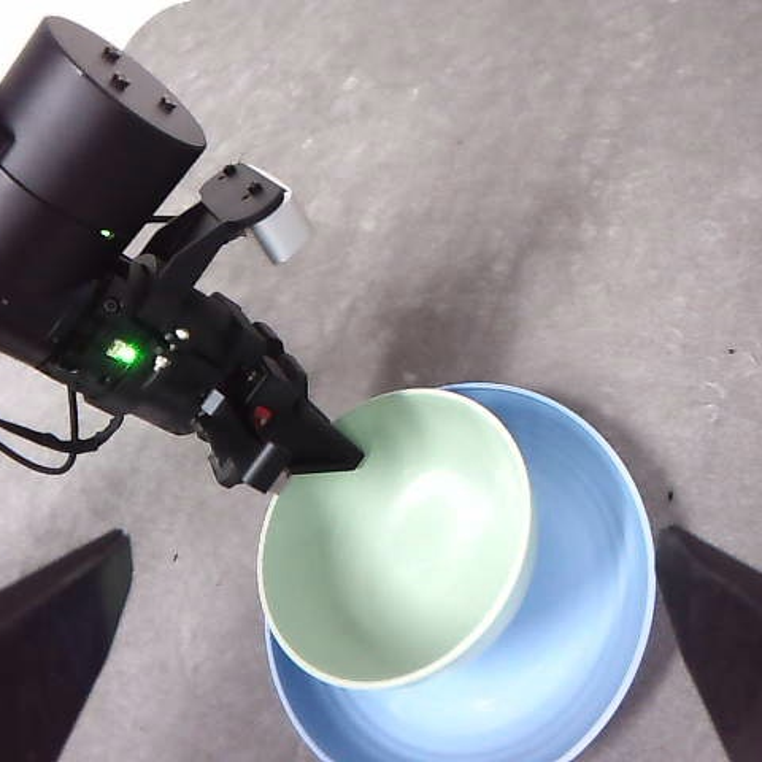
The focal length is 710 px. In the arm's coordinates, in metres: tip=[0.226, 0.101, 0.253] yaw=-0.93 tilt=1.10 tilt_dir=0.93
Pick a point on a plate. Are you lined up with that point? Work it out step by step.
Plate: pixel (588, 634)
Spot straight below the gripper: below the picture
Gap right in the picture ≈ -0.025 m
Gap up in the picture ≈ 0.051 m
Picture right, in the arm's axes = (cos(yaw), sin(yaw)) = (cos(-0.93), sin(-0.93)) = (0.598, -0.802)
Picture up, in the arm's axes = (-sin(yaw), cos(yaw)) = (0.802, 0.598)
Move = gap right × picture right + gap up × picture up = -0.025 × (0.598, -0.802) + 0.051 × (0.802, 0.598) = (0.026, 0.051) m
Goal = tip + move = (0.226, 0.101) + (0.026, 0.051) = (0.252, 0.152) m
Distance to move = √(0.026² + 0.051²) = 0.057 m
Lined up (within 0.02 m)? 0.057 ≥ 0.02, so no
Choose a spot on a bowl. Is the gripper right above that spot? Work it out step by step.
Bowl: pixel (405, 542)
Spot straight below the gripper: below the picture
Gap right in the picture ≈ -0.101 m
Gap up in the picture ≈ 0.099 m
Picture right, in the arm's axes = (cos(yaw), sin(yaw)) = (cos(-0.93), sin(-0.93)) = (0.598, -0.802)
Picture up, in the arm's axes = (-sin(yaw), cos(yaw)) = (0.802, 0.598)
Move = gap right × picture right + gap up × picture up = -0.101 × (0.598, -0.802) + 0.099 × (0.802, 0.598) = (0.019, 0.140) m
Goal = tip + move = (0.226, 0.101) + (0.019, 0.140) = (0.245, 0.241) m
Distance to move = √(0.019² + 0.140²) = 0.141 m
Lined up (within 0.02 m)? 0.141 ≥ 0.02, so no
